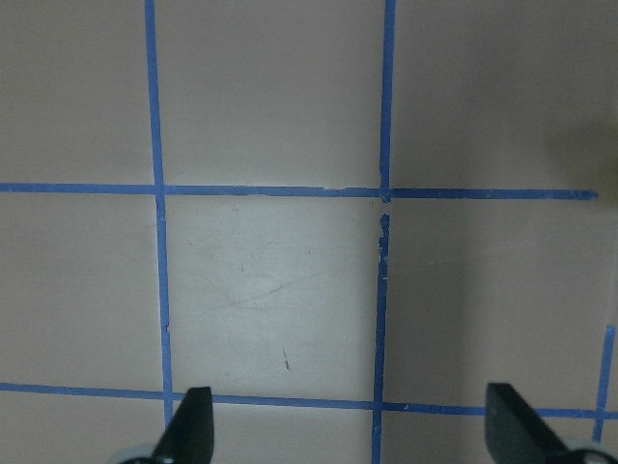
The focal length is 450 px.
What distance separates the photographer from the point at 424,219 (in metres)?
0.460

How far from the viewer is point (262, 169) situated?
46.3cm

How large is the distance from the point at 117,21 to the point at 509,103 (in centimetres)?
39.6

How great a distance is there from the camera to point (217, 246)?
0.481 metres

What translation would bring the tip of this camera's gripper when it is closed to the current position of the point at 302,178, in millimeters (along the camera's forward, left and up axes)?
(301, 22, 115)

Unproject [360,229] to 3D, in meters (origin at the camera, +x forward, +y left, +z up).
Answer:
(0.467, -0.051, 0.004)

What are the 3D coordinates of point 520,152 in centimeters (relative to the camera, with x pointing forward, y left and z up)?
(44.1, -20.6, 8.0)

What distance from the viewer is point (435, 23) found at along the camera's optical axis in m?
0.427

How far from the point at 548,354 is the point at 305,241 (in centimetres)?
28.5

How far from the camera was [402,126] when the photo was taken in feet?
1.462

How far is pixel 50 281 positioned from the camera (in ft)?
1.643

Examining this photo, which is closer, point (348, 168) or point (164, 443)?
point (164, 443)

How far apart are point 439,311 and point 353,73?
260mm

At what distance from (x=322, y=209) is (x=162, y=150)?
17.7 centimetres

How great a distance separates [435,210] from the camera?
45.7 cm

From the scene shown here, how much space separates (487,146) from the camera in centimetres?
44.3

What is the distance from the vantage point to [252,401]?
509mm

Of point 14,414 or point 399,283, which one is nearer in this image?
point 399,283

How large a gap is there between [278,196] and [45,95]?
0.866ft

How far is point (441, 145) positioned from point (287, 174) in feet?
0.518

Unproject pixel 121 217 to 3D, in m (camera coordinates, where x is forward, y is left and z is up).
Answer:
(0.482, 0.205, 0.018)

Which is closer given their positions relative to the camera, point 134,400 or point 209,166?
point 209,166

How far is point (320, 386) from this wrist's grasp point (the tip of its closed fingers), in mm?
358

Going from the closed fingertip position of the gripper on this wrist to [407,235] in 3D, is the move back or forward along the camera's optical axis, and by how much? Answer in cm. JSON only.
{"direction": "forward", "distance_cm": 30.4}

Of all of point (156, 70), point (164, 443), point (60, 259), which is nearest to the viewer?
point (164, 443)

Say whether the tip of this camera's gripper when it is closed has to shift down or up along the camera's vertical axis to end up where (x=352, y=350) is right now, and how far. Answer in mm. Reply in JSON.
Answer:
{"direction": "down", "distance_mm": 70}

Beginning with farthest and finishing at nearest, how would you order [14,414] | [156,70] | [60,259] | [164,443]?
[14,414]
[60,259]
[156,70]
[164,443]
